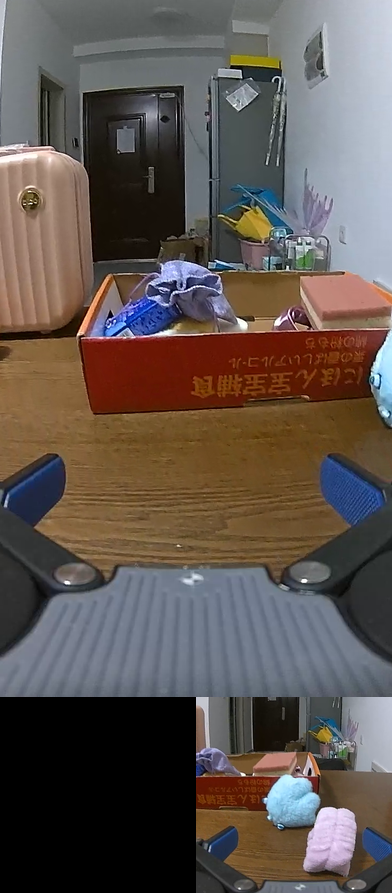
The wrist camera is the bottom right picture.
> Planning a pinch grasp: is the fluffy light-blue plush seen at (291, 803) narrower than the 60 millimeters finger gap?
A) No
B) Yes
A) No
